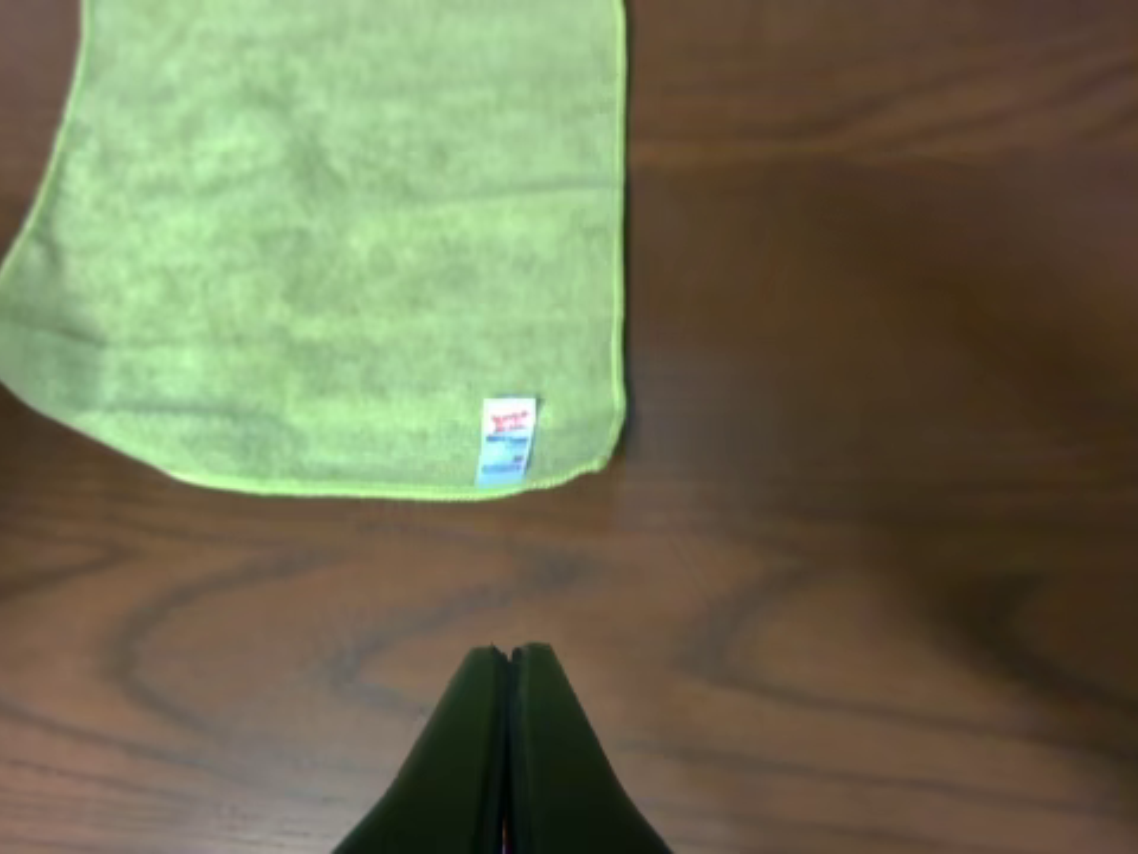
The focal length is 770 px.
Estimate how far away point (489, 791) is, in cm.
6.8
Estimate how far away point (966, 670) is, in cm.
26.1
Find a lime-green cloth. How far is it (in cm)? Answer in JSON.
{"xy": [314, 264], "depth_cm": 35.5}
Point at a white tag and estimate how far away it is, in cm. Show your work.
Location: (508, 413)
Edge pixels: (503, 484), (511, 399)
Span in pixels = √((511 - 503)² + (484 - 399)²) = 85 px
True span ≈ 3.6 cm
Depth = focal length · true span / span in pixels = 770 · 3.6 / 85 = 32.6 cm
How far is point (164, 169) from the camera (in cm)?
39.3
